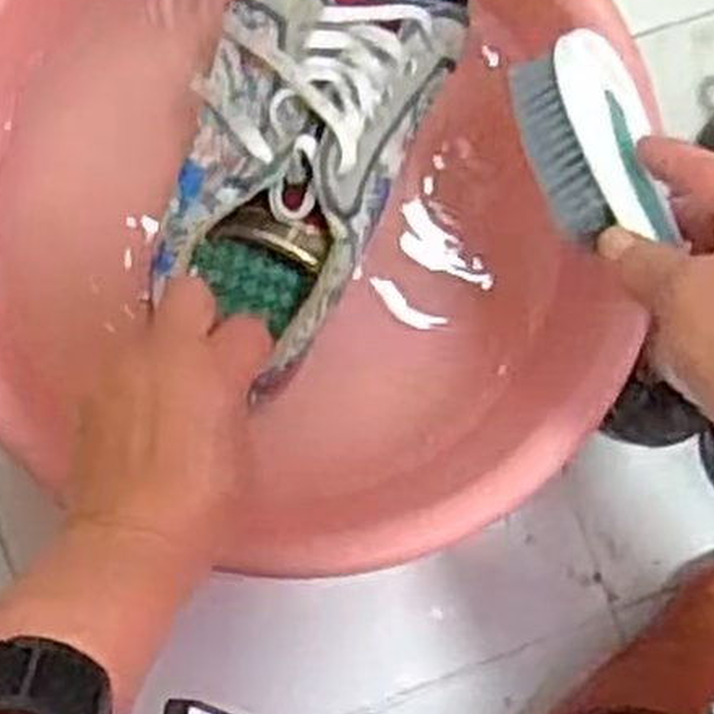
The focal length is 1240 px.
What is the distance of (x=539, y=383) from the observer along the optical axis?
0.606 metres

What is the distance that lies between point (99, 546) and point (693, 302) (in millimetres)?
202

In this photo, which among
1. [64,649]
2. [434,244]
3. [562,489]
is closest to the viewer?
[64,649]

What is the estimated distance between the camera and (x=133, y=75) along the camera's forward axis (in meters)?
0.673

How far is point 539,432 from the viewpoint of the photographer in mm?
586

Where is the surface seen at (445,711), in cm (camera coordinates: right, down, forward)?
(4.9, 19.6, 69.2)

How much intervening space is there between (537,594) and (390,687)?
0.097 m

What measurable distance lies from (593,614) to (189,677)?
0.745 feet

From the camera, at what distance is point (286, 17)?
21.74 inches

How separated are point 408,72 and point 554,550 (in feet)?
1.003

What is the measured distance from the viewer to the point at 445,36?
1.776 feet

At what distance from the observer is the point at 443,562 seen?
0.700 m

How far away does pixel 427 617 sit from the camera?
2.281 ft

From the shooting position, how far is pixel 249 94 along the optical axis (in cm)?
55.2

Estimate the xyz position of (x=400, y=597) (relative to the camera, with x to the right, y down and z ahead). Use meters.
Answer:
(0.024, 0.134, 0.694)

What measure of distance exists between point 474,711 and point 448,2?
38.0 cm

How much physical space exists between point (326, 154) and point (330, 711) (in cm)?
33.3

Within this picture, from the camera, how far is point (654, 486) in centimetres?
71.6

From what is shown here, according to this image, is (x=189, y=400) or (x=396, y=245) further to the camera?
(x=396, y=245)

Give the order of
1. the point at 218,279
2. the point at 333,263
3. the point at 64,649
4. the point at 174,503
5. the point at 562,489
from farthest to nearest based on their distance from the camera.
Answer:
the point at 562,489 → the point at 218,279 → the point at 333,263 → the point at 174,503 → the point at 64,649

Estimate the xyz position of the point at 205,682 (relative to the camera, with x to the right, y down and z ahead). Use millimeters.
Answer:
(-81, 175, 664)

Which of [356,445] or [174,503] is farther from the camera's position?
[356,445]

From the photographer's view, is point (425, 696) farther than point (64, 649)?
Yes
